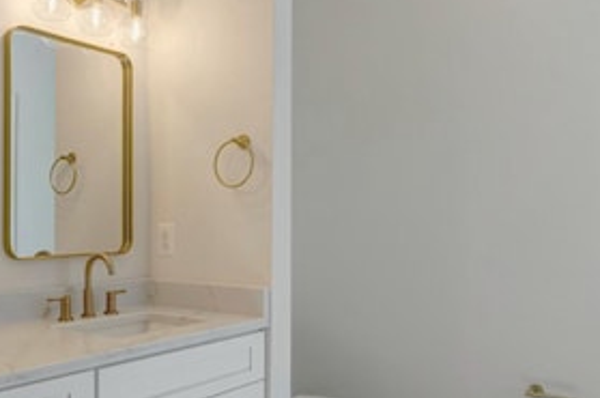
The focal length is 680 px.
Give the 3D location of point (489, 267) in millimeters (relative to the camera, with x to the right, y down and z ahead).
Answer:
(725, 280, 2883)

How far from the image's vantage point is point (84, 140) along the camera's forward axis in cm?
227

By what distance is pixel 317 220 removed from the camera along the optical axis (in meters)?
3.22

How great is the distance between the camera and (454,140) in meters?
2.96

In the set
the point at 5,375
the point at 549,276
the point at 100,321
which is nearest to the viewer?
the point at 5,375

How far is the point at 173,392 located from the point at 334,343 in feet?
4.71

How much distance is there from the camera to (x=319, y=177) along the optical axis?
3.22 meters

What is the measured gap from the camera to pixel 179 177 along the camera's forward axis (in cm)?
247

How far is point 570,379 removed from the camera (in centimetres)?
273

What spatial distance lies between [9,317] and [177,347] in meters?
0.56

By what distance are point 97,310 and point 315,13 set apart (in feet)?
5.72

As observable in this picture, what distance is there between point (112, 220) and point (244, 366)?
702 mm

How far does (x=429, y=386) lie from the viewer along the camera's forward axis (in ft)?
9.76

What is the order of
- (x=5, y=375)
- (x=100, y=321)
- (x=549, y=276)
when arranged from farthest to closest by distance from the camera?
(x=549, y=276) → (x=100, y=321) → (x=5, y=375)

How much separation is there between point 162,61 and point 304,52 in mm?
921

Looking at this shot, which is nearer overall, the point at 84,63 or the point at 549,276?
the point at 84,63

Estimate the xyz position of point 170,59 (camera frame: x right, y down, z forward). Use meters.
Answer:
(-0.48, -0.52, 2.51)

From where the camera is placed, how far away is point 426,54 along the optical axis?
3020 mm

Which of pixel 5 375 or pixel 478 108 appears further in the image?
pixel 478 108

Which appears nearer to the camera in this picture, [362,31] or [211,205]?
[211,205]

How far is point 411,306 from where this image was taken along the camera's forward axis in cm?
301

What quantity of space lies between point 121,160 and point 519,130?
1.53 metres

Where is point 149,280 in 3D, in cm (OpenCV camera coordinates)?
(-57, 31, 250)
